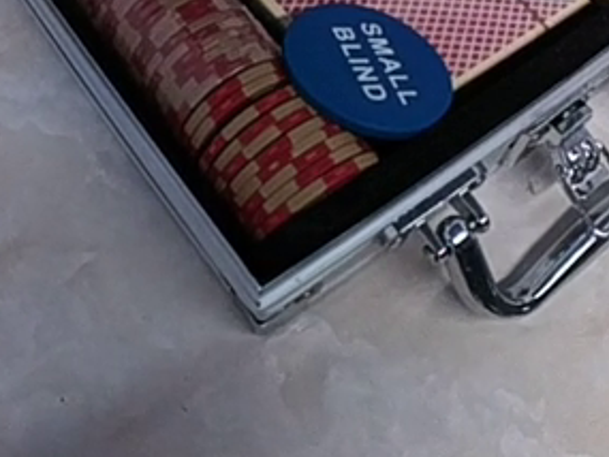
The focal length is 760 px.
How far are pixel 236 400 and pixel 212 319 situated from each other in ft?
0.079

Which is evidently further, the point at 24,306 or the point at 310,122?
the point at 24,306

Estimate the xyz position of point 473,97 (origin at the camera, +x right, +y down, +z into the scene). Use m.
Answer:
(0.048, -0.037, 0.209)

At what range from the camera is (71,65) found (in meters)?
0.216

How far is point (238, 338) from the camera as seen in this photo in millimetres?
209

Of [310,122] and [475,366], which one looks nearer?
[310,122]

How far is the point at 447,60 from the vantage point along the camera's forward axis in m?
0.214

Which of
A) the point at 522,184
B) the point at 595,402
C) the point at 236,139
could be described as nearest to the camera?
the point at 236,139

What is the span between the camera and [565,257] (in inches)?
8.31

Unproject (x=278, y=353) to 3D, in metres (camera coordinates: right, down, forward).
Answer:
(-0.007, 0.035, 0.208)

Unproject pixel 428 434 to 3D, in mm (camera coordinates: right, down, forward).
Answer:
(34, 56, 201)

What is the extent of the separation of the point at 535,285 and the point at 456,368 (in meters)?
0.033

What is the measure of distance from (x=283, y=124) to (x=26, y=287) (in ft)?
0.302

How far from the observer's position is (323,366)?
0.207 meters

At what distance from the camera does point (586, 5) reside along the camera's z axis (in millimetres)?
224

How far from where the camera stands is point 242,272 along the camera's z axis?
7.16 inches

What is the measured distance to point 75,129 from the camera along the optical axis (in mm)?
231

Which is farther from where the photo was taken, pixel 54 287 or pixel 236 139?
pixel 54 287

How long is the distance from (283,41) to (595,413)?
13.7 centimetres

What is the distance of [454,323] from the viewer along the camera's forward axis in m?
0.212

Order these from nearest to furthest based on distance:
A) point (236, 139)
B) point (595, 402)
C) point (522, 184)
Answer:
point (236, 139), point (595, 402), point (522, 184)

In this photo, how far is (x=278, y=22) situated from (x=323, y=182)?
6.4cm

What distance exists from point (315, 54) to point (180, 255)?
0.228 feet
